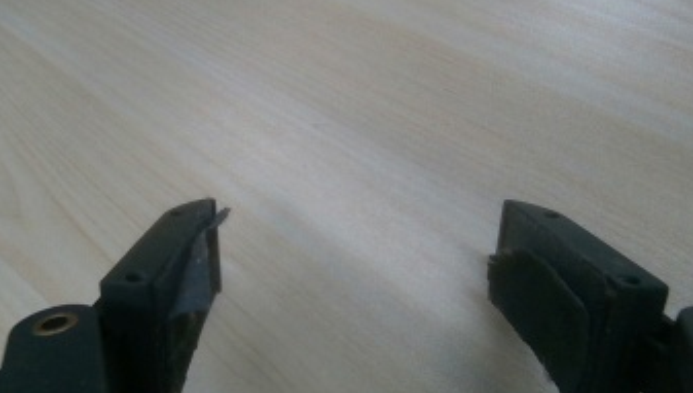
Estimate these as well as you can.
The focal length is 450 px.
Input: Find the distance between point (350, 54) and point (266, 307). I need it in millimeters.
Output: 89 millimeters
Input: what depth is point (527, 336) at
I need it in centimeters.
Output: 8.3 centimeters
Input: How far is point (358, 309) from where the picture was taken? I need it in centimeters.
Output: 11.9 centimeters
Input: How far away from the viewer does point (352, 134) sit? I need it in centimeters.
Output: 14.1 centimeters
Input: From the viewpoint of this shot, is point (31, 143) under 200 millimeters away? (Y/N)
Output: Y
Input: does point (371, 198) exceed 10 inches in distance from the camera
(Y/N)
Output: N
